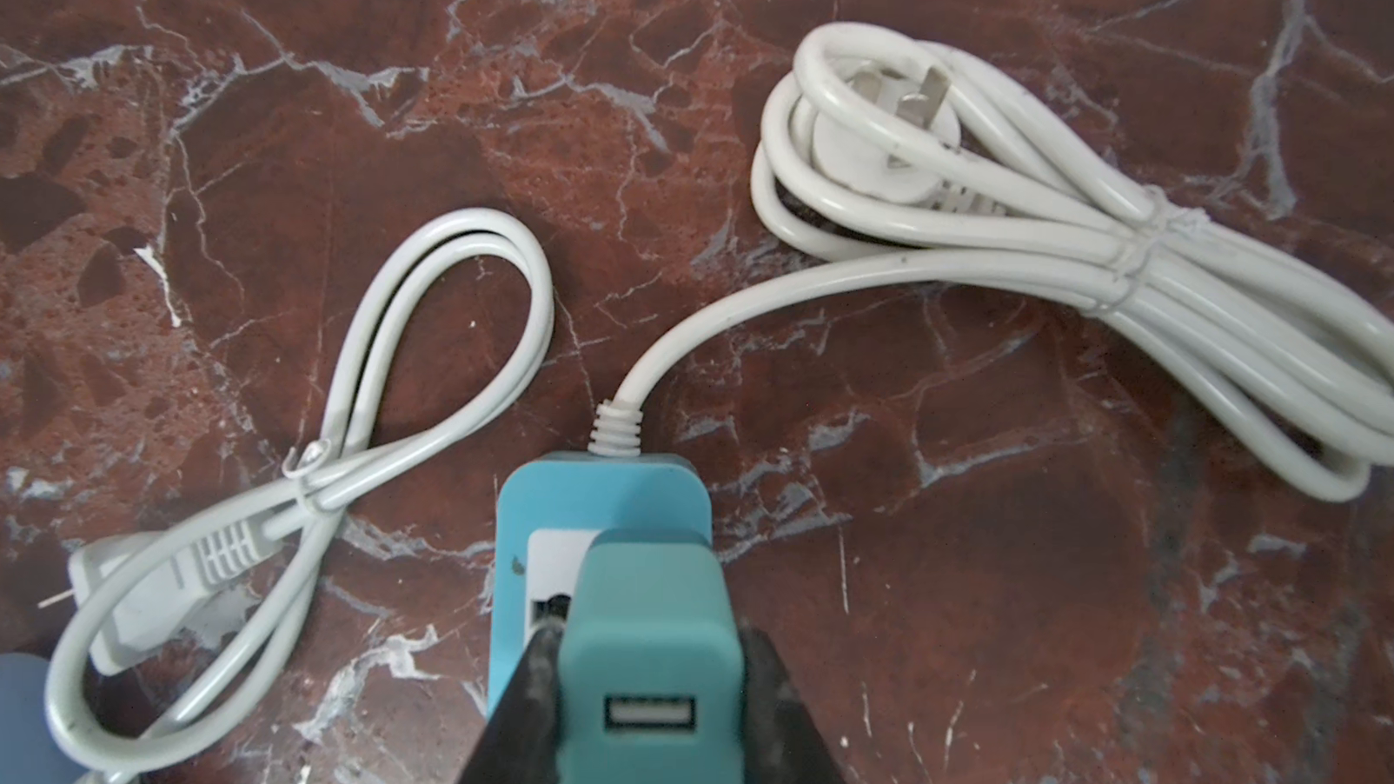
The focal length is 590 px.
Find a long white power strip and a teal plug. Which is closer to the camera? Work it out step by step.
Long white power strip: pixel (1019, 214), depth ≈ 14.7 cm
Teal plug: pixel (648, 652), depth ≈ 8.1 cm
Compare the depths: 8.1 < 14.7
Answer: teal plug
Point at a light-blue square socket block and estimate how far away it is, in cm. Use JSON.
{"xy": [573, 488], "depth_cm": 13.5}
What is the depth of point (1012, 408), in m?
0.164
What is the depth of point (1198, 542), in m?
0.158
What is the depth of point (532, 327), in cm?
15.7
